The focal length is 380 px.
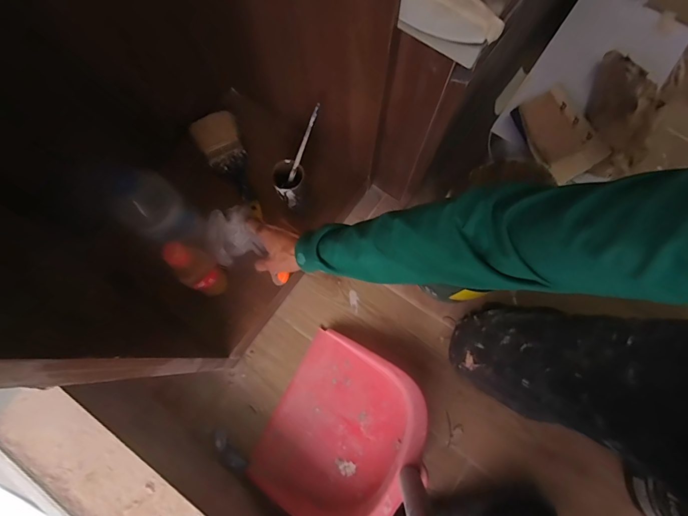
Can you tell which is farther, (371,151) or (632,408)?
(371,151)

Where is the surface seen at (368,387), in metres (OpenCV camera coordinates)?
(0.043, 0.230, 0.667)

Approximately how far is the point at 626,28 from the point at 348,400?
2.497 feet

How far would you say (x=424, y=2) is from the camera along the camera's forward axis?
34.7 centimetres

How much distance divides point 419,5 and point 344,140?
0.290 m

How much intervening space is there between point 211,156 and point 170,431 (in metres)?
0.471

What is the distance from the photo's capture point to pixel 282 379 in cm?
68.8

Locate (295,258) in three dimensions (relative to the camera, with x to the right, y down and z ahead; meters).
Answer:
(-0.067, 0.000, 0.524)

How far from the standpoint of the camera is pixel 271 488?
24.01 inches

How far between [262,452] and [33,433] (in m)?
0.323

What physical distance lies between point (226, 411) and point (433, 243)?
498 mm

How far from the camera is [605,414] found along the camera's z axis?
0.433m

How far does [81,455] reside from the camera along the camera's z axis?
49.7cm

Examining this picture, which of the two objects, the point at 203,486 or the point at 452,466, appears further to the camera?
the point at 452,466

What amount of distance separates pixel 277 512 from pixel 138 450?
0.237 m

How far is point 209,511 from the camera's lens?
489mm

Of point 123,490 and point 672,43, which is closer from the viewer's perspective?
point 123,490

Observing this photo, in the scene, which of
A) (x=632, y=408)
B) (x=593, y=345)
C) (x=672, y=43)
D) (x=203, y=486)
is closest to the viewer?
(x=632, y=408)

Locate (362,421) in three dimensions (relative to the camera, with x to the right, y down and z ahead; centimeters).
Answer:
(3.1, 28.3, 65.3)

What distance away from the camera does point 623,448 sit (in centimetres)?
42.5

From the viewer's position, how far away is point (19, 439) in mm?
495

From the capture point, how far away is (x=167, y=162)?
25.09 inches

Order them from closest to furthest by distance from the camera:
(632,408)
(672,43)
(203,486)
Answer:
(632,408) < (203,486) < (672,43)
